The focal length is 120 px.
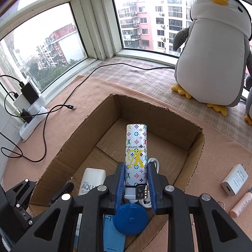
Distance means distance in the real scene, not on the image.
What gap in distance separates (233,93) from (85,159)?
13.18 inches

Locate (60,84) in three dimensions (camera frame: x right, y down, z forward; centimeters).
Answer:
(-25.3, -16.2, 39.2)

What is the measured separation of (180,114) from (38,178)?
14.06 inches

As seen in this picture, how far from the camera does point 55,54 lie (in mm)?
343

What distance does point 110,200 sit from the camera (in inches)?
2.65

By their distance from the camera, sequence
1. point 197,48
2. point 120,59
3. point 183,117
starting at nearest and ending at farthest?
point 183,117 < point 197,48 < point 120,59

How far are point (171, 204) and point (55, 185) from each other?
0.196 metres

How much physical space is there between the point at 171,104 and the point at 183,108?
1.14 inches

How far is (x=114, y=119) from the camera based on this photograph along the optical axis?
23.9 cm

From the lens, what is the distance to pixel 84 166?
0.204m

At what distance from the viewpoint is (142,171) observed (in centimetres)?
10.6

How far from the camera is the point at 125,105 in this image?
213 millimetres

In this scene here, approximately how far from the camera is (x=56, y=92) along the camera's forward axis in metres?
0.382

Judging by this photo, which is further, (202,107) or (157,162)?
(202,107)

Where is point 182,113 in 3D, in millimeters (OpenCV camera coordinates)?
(119, -28, 233)

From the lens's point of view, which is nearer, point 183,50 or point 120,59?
point 183,50

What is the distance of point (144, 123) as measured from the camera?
213mm
